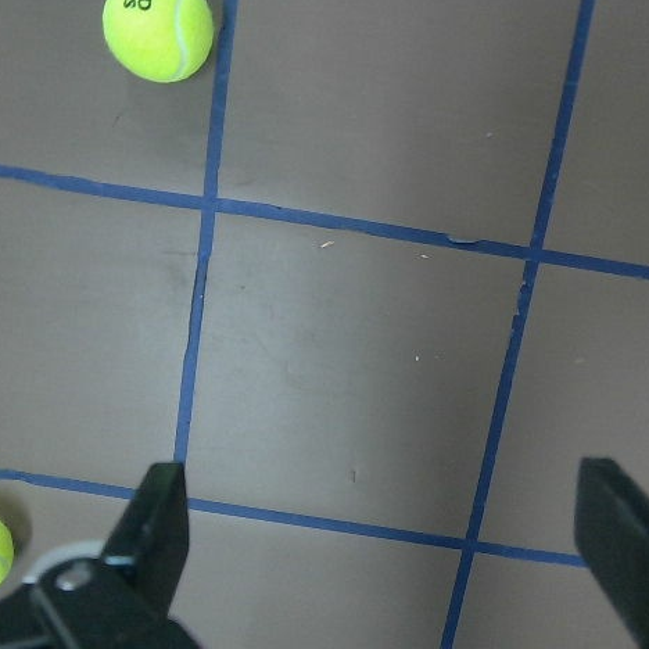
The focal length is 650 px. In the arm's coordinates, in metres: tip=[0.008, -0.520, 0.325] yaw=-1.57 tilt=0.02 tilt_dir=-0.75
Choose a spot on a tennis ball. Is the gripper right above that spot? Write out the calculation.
Tennis ball: at (158, 25)
Going straight down, the gripper lands at: (354, 281)
Gap right in the picture: about -0.116 m
Gap up in the picture: about 0.166 m
Picture right, in the arm's axes = (cos(yaw), sin(yaw)) = (cos(-1.57), sin(-1.57)) = (0.001, -1.000)
Picture up, in the arm's axes = (-sin(yaw), cos(yaw)) = (1.000, 0.001)
Move = gap right * picture right + gap up * picture up = -0.116 * (0.001, -1.000) + 0.166 * (1.000, 0.001) = (0.166, 0.116) m
Goal = tip + move = (0.008, -0.520) + (0.166, 0.116) = (0.174, -0.404) m
Length of the move = sqrt(0.166^2 + 0.116^2) = 0.203 m
Lined up (within 0.02 m)? 0.203 >= 0.02, so no
